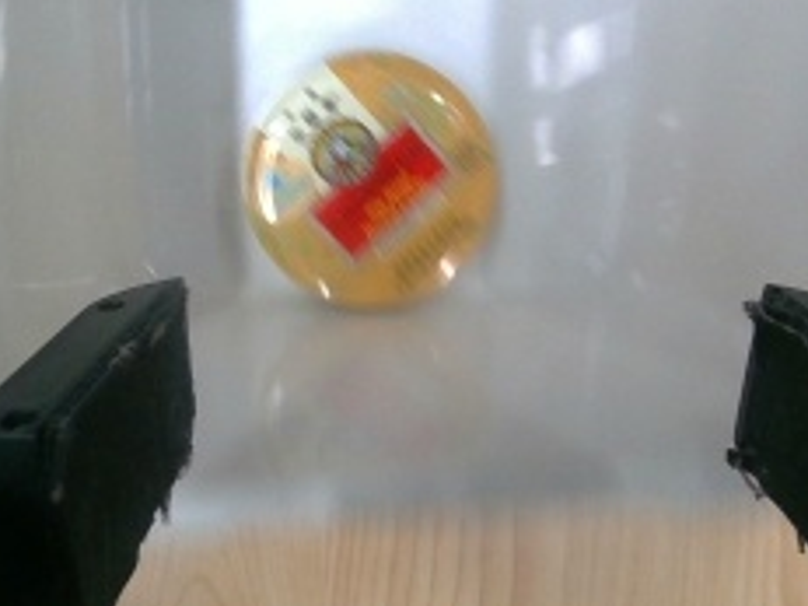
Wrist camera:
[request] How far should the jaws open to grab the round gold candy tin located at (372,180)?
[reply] roughly 6.8 centimetres
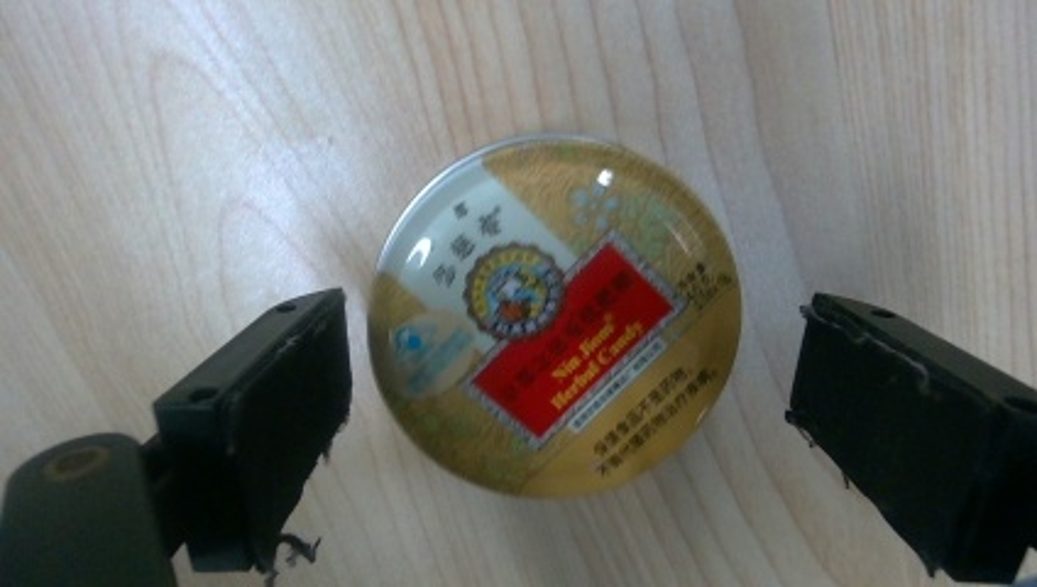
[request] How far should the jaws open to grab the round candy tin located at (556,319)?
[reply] roughly 6.8 centimetres
